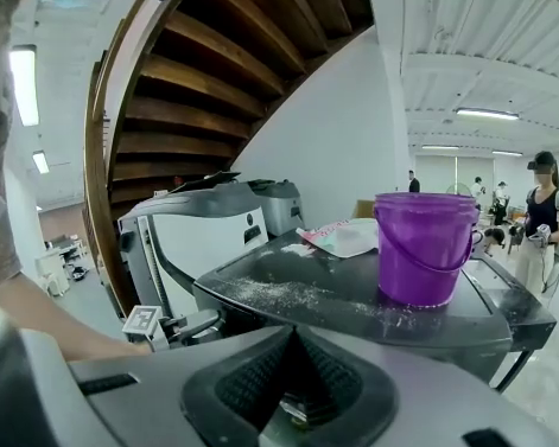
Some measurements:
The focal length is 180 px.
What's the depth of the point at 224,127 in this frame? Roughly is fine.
147 cm
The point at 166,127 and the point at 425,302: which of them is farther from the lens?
the point at 166,127
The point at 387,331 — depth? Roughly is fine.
17 cm
